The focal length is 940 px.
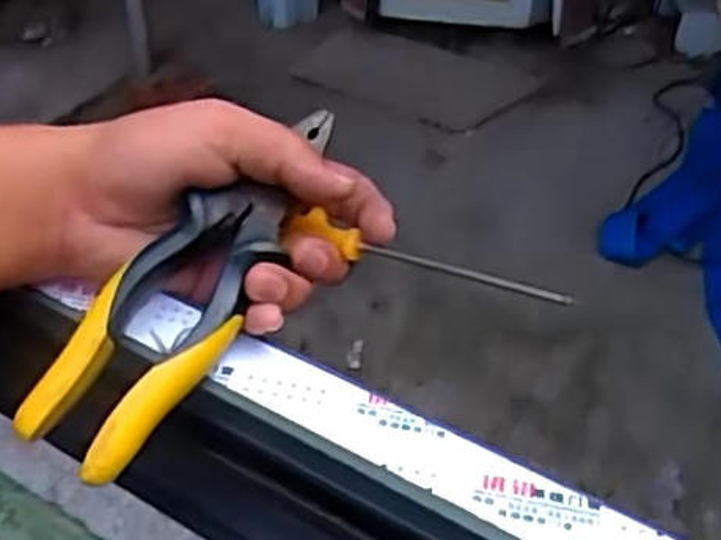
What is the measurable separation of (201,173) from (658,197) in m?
2.05

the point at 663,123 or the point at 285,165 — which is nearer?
the point at 285,165

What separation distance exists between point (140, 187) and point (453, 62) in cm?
240.9

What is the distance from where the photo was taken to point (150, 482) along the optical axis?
17.22 inches

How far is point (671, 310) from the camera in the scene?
1.93 metres

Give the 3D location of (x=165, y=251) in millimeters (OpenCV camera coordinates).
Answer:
(-85, -8, 409)

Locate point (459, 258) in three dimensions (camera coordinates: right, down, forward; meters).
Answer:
(0.234, -0.028, 2.226)

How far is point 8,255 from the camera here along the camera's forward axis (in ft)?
1.38

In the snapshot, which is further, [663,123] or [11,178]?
[663,123]

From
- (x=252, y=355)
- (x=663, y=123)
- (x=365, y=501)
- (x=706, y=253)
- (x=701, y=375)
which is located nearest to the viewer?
(x=365, y=501)

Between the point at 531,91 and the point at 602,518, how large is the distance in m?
2.41

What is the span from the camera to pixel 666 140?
2515 mm

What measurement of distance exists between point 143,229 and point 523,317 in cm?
171.7

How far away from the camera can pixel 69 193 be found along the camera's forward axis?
412mm

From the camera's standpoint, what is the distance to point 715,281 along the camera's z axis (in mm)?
2081

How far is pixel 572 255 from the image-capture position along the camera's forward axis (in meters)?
2.15

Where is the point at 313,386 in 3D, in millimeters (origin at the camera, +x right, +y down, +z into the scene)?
(-20, 50, 399)

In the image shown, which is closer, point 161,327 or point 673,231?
point 161,327

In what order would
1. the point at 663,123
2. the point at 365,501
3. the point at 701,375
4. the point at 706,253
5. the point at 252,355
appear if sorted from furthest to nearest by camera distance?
the point at 663,123 > the point at 706,253 > the point at 701,375 > the point at 252,355 > the point at 365,501

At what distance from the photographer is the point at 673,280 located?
2.02 metres

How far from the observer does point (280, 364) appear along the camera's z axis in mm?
410

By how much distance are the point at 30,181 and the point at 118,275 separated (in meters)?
0.06

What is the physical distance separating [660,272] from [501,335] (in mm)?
375
